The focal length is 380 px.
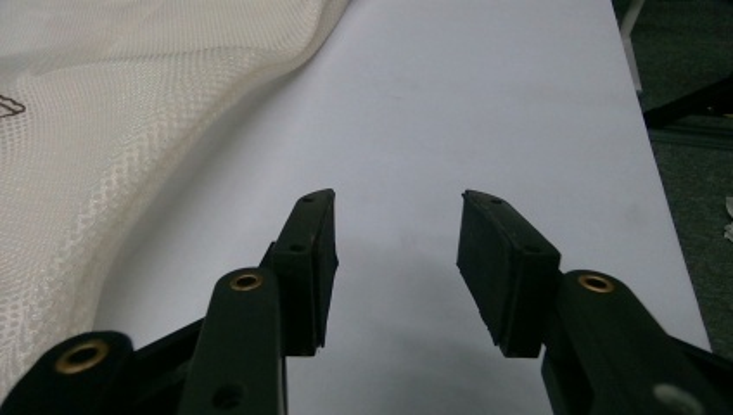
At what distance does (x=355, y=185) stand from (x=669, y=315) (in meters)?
0.13

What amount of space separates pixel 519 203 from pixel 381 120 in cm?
8.7

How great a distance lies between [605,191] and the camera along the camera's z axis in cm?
16.3

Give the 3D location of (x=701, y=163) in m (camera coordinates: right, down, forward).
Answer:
(0.880, -0.115, 0.980)

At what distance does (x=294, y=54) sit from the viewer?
0.783 ft

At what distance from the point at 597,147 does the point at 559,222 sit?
5.2cm

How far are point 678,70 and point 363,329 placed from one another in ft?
5.20

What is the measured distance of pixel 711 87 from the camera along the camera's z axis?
935 mm

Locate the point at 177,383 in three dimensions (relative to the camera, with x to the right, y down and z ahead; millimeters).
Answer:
(-32, 30, 63)

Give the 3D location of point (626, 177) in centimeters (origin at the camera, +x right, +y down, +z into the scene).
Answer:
(11.6, -1.3, 16.6)

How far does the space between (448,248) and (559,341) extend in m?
0.08

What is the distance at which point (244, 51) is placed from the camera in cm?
21.4

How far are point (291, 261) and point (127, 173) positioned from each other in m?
0.12

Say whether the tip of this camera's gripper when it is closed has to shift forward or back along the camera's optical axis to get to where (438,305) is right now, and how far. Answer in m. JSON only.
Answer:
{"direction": "forward", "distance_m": 0.027}

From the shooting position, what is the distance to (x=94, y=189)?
0.476ft

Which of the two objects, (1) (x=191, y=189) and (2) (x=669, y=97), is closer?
(1) (x=191, y=189)

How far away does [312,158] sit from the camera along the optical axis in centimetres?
19.6

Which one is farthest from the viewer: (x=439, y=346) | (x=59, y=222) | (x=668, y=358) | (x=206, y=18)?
(x=206, y=18)

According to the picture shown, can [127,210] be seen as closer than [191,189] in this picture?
Yes

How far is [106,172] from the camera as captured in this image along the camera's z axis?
0.15 meters

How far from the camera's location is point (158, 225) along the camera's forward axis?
179mm

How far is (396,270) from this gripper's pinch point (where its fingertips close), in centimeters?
4.2

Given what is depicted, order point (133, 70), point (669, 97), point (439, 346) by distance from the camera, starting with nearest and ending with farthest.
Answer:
point (439, 346), point (133, 70), point (669, 97)

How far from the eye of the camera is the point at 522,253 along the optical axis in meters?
0.07

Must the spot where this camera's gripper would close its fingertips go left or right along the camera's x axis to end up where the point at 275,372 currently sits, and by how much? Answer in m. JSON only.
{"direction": "left", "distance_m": 0.021}

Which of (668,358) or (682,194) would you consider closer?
(668,358)

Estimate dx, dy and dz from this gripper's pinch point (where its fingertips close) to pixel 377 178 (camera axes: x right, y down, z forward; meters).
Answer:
(-0.003, -0.020, 0.069)
